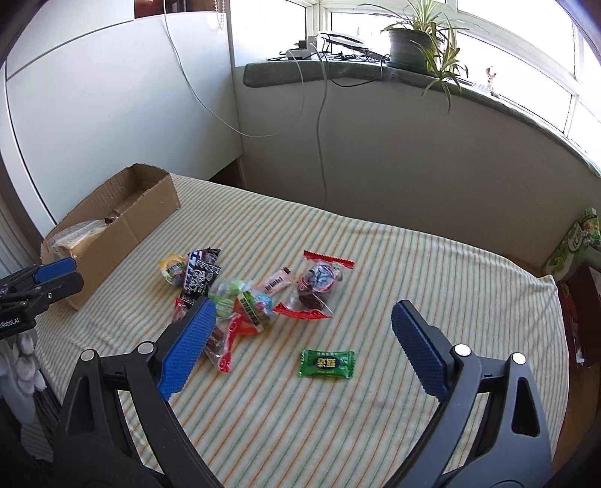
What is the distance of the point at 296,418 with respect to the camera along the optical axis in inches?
5.71

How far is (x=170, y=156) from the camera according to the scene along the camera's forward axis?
0.500m

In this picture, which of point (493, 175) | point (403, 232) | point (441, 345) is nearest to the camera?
point (441, 345)

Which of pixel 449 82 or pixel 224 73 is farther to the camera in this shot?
pixel 224 73

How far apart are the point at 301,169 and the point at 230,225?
1.451 feet

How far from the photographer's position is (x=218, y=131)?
62.5cm

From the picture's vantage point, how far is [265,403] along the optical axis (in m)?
0.155

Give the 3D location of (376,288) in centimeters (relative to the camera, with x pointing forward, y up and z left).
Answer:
(23.3, -5.5, -7.9)

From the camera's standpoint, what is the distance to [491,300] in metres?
0.198

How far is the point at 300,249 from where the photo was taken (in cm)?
27.6

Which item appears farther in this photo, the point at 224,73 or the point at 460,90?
the point at 224,73

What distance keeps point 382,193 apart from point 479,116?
1.167ft

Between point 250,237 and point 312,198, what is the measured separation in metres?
0.484

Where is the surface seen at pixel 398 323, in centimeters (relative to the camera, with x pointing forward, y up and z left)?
(10.0, -4.2, -4.7)

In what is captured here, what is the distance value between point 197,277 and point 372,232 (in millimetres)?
216

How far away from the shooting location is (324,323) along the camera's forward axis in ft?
0.689

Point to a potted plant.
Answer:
(409,45)

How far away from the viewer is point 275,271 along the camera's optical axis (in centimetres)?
25.5

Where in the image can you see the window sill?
[375, 73]
